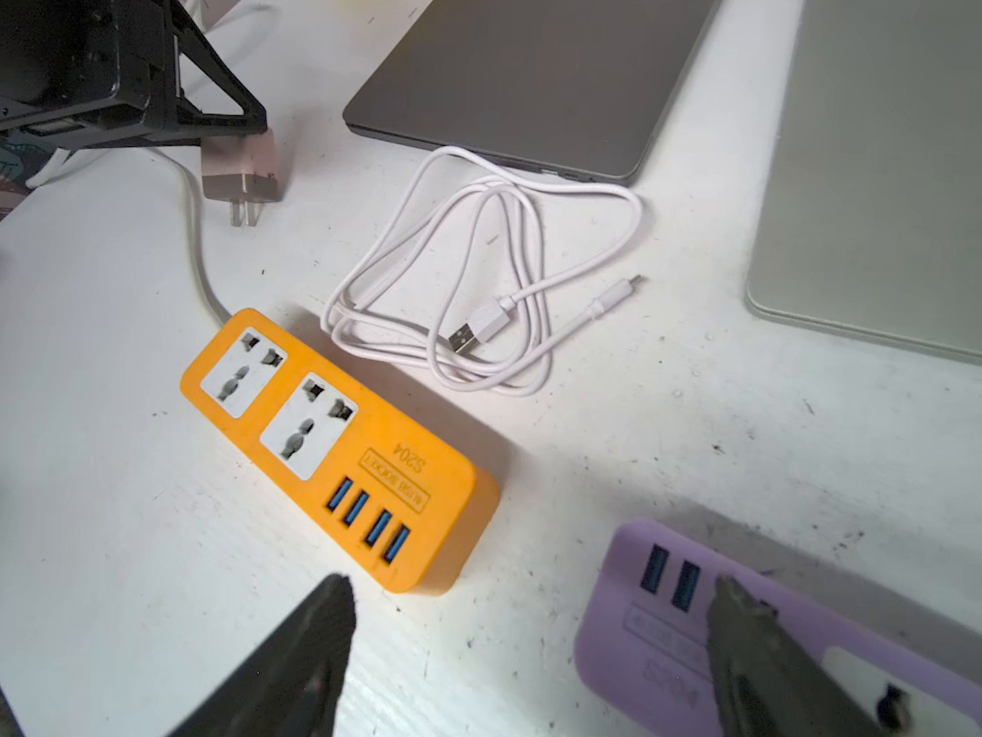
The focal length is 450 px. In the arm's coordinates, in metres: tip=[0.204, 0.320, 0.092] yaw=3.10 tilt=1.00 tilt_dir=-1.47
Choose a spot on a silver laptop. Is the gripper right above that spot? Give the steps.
Silver laptop: pixel (961, 182)
Where the gripper would land: (571, 608)
Gap right in the picture ~ 0.175 m
Gap up in the picture ~ 0.149 m
Picture right, in the arm's axes = (cos(yaw), sin(yaw)) = (cos(3.10), sin(3.10)) = (-0.999, 0.042)
Picture up, in the arm's axes = (-sin(yaw), cos(yaw)) = (-0.042, -0.999)
Move = gap right * picture right + gap up * picture up = 0.175 * (-0.999, 0.042) + 0.149 * (-0.042, -0.999) = (-0.181, -0.142) m
Target = tip + move = (0.204, 0.320) + (-0.181, -0.142) = (0.023, 0.178) m
Distance to move = sqrt((-0.181)**2 + (-0.142)**2) = 0.230 m
Lined up (within 0.02 m)? 0.230 >= 0.02, so no
